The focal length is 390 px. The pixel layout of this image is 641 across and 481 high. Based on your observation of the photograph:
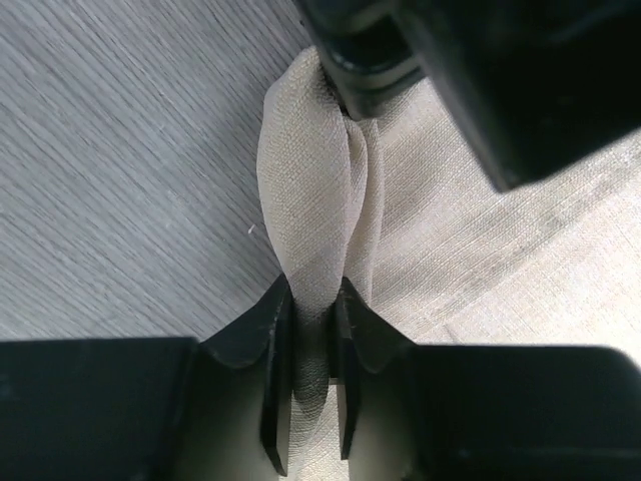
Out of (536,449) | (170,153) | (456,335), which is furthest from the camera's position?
(456,335)

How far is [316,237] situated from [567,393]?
89 mm

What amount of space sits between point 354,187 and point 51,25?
10.3 cm

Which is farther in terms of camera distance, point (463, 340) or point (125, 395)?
point (463, 340)

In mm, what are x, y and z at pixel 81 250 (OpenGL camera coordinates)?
(-86, -4, -139)

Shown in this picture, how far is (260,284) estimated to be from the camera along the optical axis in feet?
0.500

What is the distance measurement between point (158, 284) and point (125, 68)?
0.075 m

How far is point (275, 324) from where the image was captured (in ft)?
0.311

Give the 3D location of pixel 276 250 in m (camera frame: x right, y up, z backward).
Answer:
(-0.014, -0.003, -0.122)

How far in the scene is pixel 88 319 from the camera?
0.149 meters

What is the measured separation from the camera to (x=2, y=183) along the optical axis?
128 mm

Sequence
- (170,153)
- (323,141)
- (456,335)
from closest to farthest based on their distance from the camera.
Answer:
(323,141) → (170,153) → (456,335)

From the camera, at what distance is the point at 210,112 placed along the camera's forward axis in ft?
0.423

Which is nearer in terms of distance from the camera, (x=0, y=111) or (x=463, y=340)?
(x=0, y=111)

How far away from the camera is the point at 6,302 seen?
0.468 feet

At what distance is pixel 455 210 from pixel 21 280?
16.3 centimetres

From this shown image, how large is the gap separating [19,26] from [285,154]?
3.45 inches

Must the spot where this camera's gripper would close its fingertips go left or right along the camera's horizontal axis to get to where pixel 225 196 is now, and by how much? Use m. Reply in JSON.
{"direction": "left", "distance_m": 0.031}

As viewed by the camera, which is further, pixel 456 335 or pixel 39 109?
pixel 456 335

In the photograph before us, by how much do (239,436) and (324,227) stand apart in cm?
6.9

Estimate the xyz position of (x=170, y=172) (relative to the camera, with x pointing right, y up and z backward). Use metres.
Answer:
(-0.052, 0.023, -0.134)

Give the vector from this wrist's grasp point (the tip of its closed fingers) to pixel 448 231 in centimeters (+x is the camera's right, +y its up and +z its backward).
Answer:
(5.3, 2.1, -0.5)

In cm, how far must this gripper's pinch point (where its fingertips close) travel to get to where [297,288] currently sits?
2.9

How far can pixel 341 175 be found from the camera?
0.113 meters

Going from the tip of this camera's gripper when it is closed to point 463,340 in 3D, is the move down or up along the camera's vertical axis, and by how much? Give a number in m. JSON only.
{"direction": "down", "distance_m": 0.027}

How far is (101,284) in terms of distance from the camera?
0.475 feet

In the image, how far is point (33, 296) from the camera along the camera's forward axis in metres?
0.143
